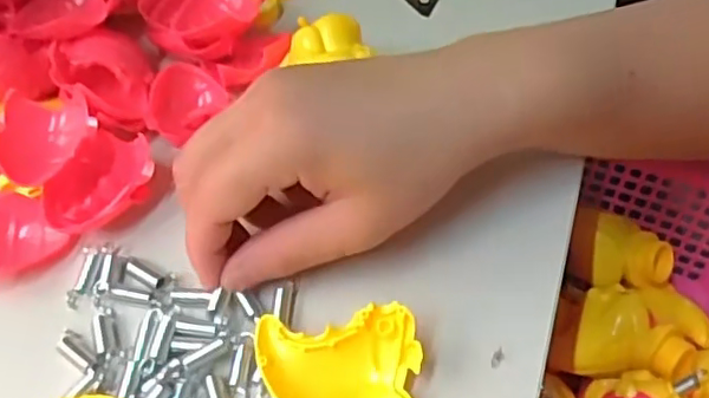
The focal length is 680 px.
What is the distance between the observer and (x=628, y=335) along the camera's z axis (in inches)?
14.12

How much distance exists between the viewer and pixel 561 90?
268 millimetres

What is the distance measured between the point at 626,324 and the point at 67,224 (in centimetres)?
28.2

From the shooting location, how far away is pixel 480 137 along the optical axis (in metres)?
0.27

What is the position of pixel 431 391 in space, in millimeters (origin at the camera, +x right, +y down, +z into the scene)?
(30, 75, 265)

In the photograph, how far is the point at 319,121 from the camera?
242 mm

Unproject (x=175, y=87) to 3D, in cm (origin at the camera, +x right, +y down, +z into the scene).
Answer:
(-8.6, -5.4, 34.3)

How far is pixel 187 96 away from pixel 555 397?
242 mm

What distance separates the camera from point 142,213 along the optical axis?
0.31 meters

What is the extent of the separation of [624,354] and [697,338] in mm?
49

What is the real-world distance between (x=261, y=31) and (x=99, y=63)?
0.09m

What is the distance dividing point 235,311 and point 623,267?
24.2 centimetres

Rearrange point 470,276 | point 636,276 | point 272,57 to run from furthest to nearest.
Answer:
point 636,276, point 272,57, point 470,276

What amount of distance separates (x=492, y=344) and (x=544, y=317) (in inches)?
1.00

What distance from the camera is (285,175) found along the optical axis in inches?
9.68

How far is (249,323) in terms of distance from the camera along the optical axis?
280mm

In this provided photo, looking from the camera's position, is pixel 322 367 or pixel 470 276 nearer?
pixel 322 367

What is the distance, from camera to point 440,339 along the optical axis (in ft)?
0.91

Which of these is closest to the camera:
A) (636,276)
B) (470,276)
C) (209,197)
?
(209,197)

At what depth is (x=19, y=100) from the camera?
0.31 m

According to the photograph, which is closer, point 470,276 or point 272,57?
point 470,276

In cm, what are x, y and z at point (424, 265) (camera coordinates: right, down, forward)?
(3.1, 2.9, 29.9)

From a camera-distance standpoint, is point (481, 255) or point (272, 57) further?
point (272, 57)
